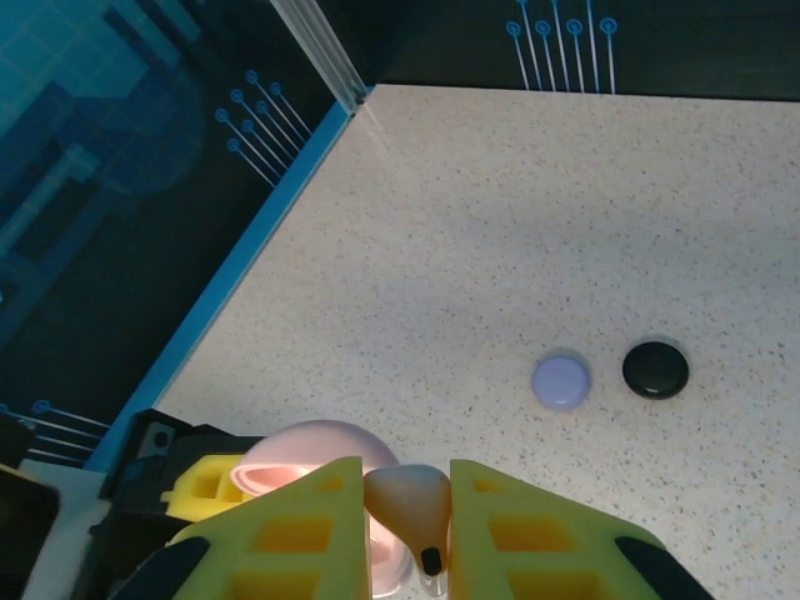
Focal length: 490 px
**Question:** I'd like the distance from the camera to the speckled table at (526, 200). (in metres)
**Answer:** 0.551 m

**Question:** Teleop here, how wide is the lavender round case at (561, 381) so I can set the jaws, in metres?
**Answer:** 0.049 m

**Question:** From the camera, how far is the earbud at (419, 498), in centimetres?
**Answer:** 8.4 cm

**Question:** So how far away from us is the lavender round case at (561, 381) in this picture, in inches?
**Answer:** 16.6 in

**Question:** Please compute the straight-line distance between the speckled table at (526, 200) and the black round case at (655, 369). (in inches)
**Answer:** 9.4 in

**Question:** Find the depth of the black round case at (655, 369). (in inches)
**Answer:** 15.6 in

